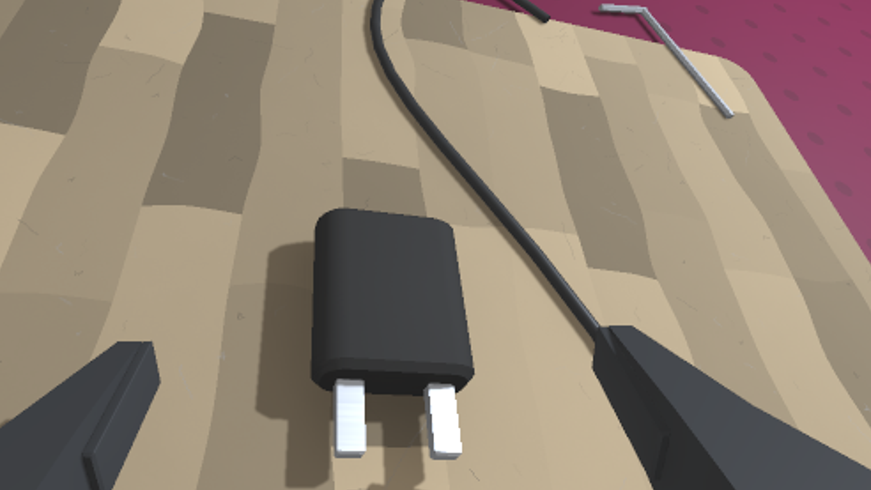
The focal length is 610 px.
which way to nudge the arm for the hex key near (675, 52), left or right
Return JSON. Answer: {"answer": "right"}
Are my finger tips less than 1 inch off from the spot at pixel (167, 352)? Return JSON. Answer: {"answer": false}
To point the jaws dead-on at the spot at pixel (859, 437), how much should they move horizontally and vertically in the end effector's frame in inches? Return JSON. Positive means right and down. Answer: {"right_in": 5.6, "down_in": 2.3}
